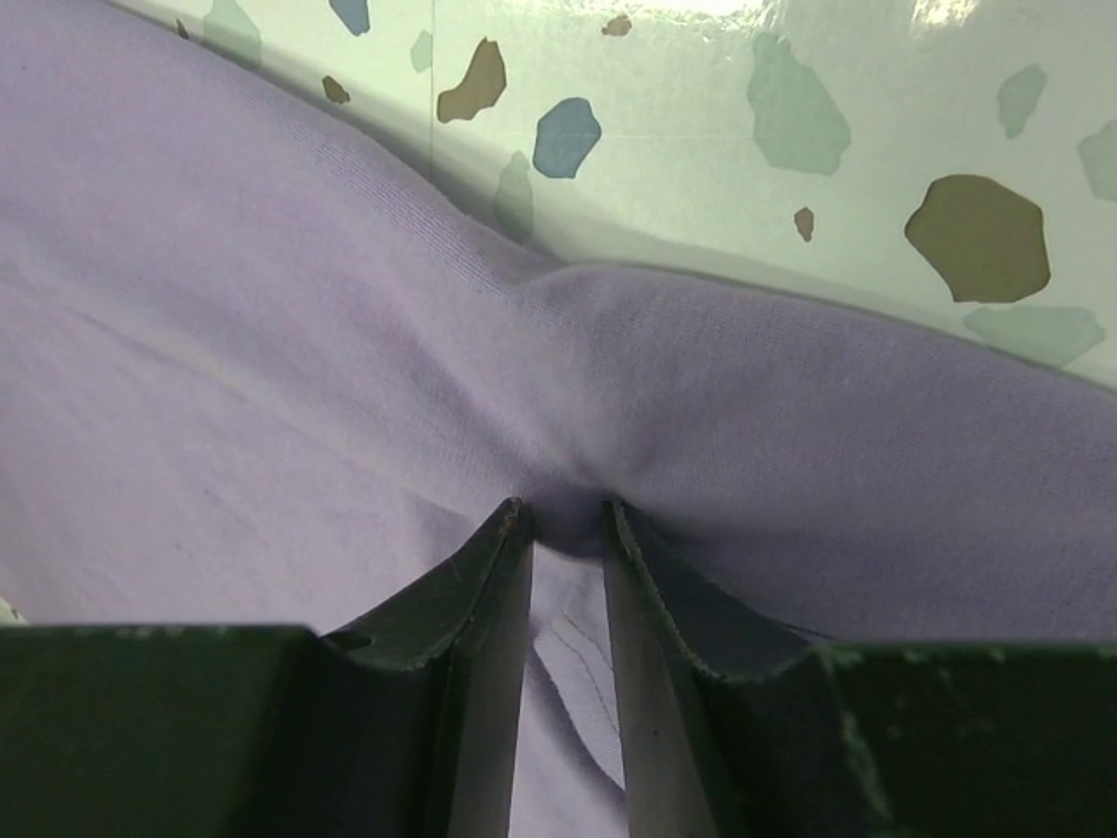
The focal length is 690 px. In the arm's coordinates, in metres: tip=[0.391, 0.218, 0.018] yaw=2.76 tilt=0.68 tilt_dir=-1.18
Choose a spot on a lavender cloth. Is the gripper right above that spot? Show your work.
Lavender cloth: pixel (281, 374)
Spot straight below the gripper: (577, 502)
Error right in the image ≈ -0.098 m
Error up in the image ≈ 0.013 m
Image right, in the arm's axes = (cos(yaw), sin(yaw)) = (cos(2.76), sin(2.76)) = (-0.928, 0.372)
Image up, in the arm's axes = (-sin(yaw), cos(yaw)) = (-0.372, -0.928)
Move = error right × image right + error up × image up = -0.098 × (-0.928, 0.372) + 0.013 × (-0.372, -0.928) = (0.086, -0.049) m
Goal = tip + move = (0.391, 0.218) + (0.086, -0.049) = (0.477, 0.169) m
Distance to move = √(0.086² + (-0.049)²) = 0.099 m
Lined up (within 0.02 m)? 0.099 ≥ 0.02, so no
